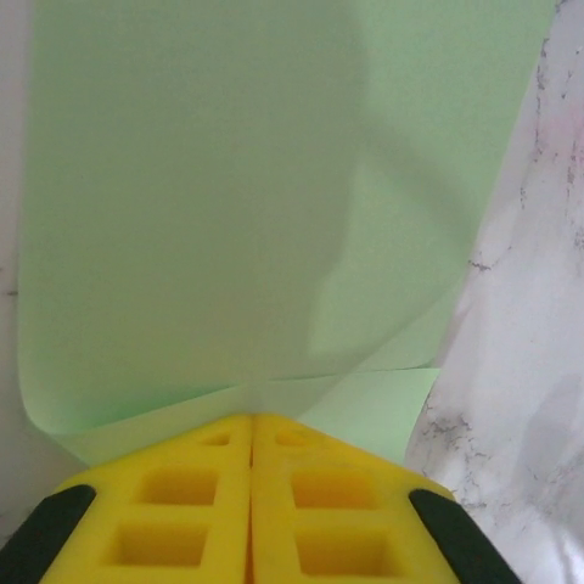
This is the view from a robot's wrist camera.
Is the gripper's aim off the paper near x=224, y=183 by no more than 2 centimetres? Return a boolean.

false

